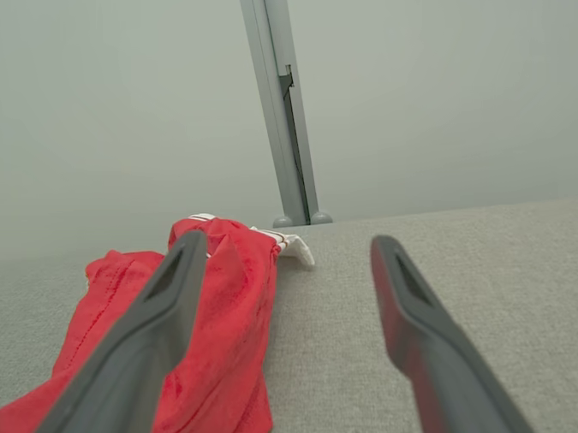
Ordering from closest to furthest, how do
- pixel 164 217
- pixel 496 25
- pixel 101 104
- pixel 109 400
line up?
pixel 109 400, pixel 496 25, pixel 101 104, pixel 164 217

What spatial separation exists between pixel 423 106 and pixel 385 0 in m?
0.164

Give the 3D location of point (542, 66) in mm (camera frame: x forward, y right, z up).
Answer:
(600, 369, 219)

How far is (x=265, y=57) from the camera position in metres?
0.656

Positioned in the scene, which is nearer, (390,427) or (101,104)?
(390,427)

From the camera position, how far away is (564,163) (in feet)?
2.145

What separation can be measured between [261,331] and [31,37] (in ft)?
2.314

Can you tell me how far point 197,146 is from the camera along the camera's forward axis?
732 millimetres

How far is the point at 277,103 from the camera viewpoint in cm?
68.5

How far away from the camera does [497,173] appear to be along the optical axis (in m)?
0.677

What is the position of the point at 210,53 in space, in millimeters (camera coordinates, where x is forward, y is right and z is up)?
(663, -124, 257)

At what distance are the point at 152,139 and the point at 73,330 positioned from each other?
528mm

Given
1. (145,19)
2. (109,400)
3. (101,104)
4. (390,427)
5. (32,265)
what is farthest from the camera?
(101,104)

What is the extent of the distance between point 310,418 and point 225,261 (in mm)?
100

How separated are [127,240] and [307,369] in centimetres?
67.0

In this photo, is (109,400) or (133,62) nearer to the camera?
(109,400)

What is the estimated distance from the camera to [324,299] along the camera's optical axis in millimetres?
316

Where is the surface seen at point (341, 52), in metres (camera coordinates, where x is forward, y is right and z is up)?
(0.633, 0.079, 0.248)

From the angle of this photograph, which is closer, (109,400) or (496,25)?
(109,400)

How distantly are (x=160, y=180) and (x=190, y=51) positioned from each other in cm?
23.6

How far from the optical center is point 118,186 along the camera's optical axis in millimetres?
786

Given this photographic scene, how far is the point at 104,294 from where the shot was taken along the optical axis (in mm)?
281

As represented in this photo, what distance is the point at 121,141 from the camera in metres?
0.747
